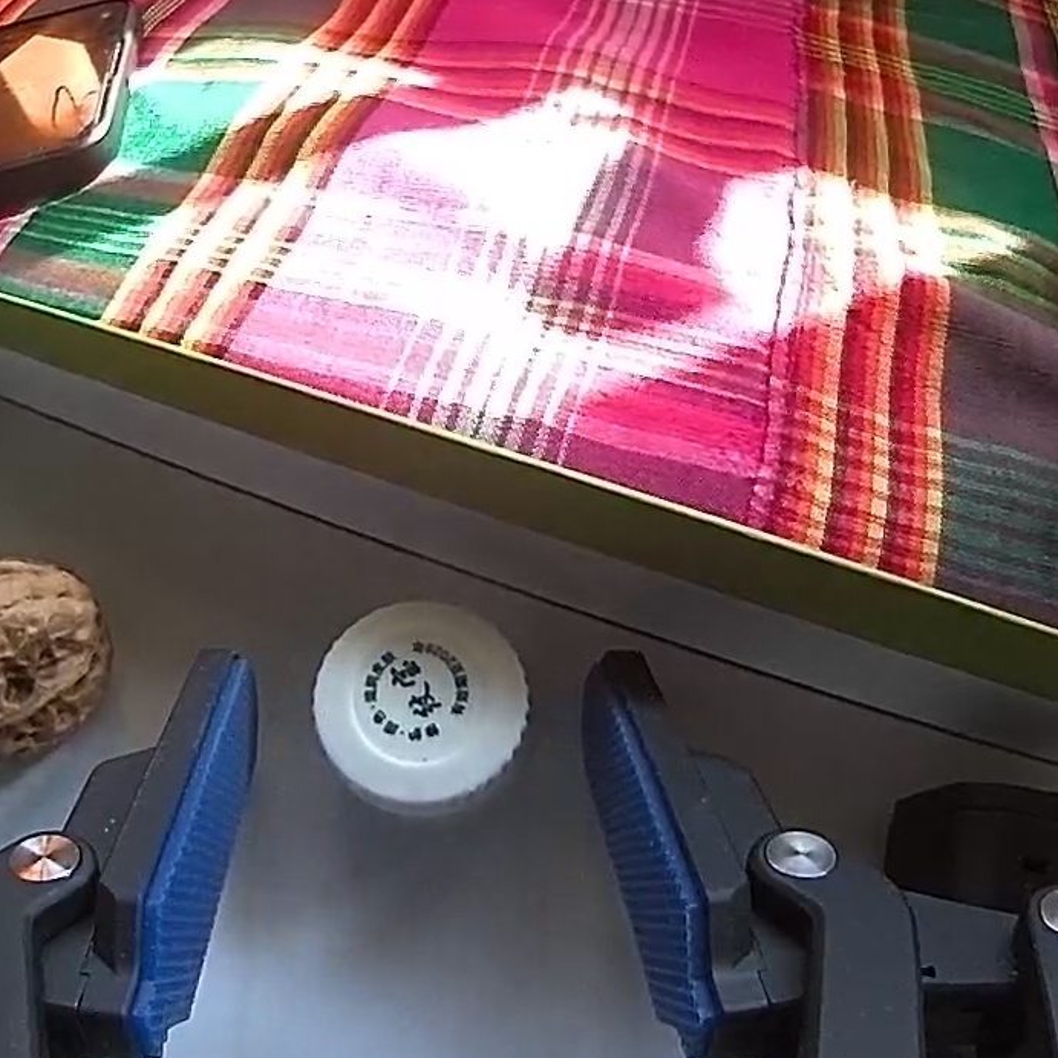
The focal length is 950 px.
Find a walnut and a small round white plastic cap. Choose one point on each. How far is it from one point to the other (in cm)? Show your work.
Walnut: pixel (2, 657), depth ~ 11.3 cm
Small round white plastic cap: pixel (420, 703), depth ~ 11.2 cm
Gap across the image ~ 5.5 cm
Depth gap = 11.3 - 11.2 = 0.1 cm
Distance = sqrt(gap across the image**2 + depth gap**2) = sqrt(5.5**2 + 0.1**2) = 5.5 cm
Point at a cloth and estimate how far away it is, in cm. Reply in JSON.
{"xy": [573, 149], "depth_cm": 19.4}
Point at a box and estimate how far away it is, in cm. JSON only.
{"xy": [267, 409], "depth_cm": 12.6}
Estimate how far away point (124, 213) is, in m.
0.197
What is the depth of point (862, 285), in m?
0.168
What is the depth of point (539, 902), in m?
0.113
